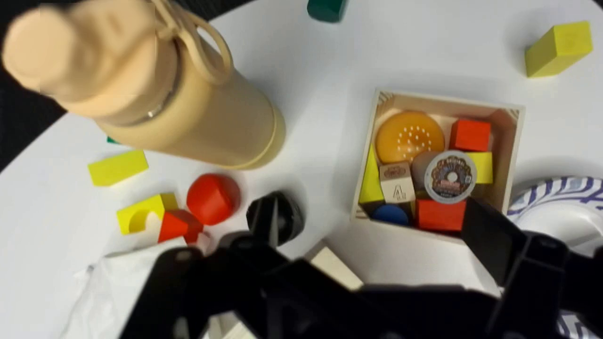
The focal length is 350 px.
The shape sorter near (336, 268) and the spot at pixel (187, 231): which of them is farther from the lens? the spot at pixel (187, 231)
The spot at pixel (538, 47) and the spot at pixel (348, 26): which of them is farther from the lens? the spot at pixel (348, 26)
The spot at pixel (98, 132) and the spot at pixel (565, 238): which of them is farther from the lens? the spot at pixel (98, 132)
